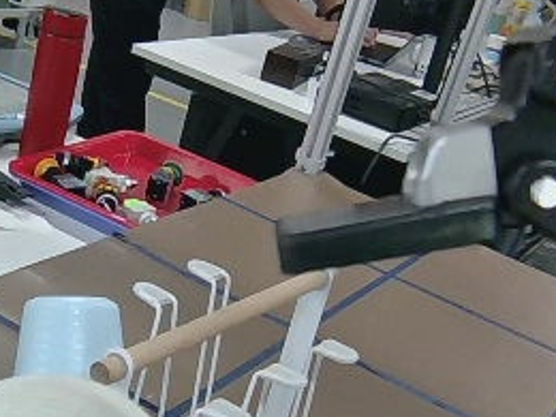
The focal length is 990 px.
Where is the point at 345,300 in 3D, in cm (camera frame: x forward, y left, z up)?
(108.7, -7.2, -10.0)

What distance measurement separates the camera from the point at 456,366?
3.323ft

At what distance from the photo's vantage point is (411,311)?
1.11 meters

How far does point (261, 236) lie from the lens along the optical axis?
1.19 meters

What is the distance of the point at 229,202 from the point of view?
1263mm

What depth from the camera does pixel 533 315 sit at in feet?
3.93

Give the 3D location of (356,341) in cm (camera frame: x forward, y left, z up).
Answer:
(100.4, -7.7, -13.3)

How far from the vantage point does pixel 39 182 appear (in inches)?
50.04

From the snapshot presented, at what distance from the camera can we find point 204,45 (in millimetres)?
2387

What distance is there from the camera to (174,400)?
793 mm

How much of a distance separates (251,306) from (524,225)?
44.4 cm

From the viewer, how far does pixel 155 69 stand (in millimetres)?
2230

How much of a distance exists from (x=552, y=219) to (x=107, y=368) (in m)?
0.35

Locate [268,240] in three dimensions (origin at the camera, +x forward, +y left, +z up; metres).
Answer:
(1.188, 0.012, -0.038)

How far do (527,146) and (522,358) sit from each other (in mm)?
948

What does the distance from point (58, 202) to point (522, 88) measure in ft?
3.67
